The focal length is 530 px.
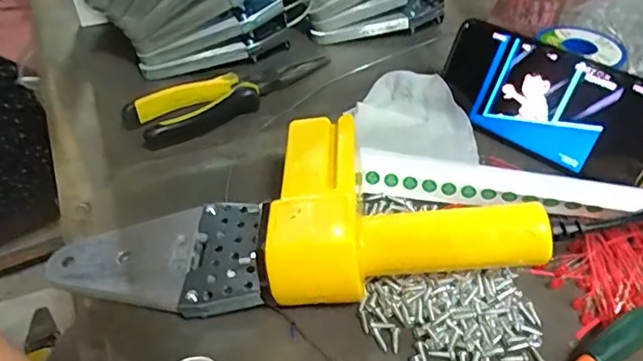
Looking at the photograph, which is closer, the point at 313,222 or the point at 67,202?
the point at 313,222

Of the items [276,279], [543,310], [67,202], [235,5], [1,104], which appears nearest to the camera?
[276,279]

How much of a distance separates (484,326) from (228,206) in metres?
0.16

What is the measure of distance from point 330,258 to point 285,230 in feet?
0.09

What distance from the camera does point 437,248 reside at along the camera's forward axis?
0.28 metres

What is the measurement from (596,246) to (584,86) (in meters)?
0.12

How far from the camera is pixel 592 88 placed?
0.37m

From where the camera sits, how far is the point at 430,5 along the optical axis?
54.2 centimetres

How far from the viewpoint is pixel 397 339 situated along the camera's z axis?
28.6 cm

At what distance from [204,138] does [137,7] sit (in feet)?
0.43

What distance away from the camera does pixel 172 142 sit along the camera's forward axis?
15.87 inches

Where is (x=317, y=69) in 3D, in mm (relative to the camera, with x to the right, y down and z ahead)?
(-4, -102, 491)

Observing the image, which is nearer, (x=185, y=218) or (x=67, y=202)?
(x=185, y=218)

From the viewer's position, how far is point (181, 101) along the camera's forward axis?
1.394 ft

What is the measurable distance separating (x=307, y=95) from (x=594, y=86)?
0.735 ft

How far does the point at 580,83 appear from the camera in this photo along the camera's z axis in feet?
1.23

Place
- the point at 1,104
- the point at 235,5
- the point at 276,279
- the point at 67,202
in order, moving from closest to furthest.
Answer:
the point at 276,279
the point at 67,202
the point at 235,5
the point at 1,104

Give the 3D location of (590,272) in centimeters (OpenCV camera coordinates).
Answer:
(16.1, 5.5, 31.8)

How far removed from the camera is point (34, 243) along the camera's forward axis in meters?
1.11

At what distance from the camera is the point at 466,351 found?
0.916 feet

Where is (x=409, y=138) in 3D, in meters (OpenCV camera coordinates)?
(0.069, -0.033, 0.416)

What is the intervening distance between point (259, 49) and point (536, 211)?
30.1 cm

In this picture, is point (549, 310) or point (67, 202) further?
point (67, 202)
